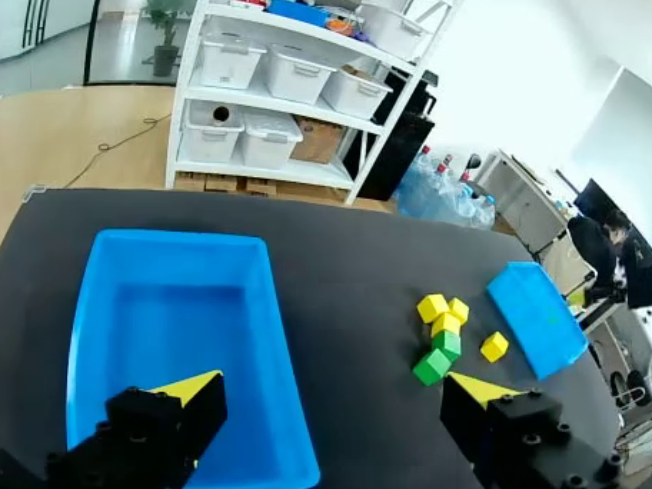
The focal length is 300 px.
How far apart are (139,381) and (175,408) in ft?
0.674

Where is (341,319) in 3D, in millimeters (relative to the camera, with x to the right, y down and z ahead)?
(18, 88, 348)

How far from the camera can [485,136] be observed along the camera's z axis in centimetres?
245.7

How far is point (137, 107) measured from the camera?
1.864m

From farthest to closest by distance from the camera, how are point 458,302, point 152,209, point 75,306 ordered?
point 458,302 → point 152,209 → point 75,306

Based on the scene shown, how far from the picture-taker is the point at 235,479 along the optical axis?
0.602 ft

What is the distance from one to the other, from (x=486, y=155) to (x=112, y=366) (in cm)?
318.9

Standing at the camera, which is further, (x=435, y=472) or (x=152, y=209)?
(x=152, y=209)

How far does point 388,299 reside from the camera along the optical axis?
40.5cm

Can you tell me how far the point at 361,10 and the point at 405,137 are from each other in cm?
84.7

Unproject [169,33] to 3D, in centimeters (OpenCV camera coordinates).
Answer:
(-131.8, -181.1, 182.5)

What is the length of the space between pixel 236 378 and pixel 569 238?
217.5 cm

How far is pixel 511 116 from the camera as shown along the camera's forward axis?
2.321 m

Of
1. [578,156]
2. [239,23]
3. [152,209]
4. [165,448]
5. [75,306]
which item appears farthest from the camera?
[578,156]

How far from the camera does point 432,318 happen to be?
39.2 centimetres

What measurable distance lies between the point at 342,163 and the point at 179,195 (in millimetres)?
1669

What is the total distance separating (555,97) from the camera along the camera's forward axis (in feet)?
7.230

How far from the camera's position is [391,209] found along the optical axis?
2076 mm

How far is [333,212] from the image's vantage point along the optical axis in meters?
0.501

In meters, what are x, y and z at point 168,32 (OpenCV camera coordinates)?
(-1.323, -1.813, 1.803)

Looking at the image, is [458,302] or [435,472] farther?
[458,302]

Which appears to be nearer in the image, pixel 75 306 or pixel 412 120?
pixel 75 306

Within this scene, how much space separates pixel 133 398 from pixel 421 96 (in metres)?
1.974
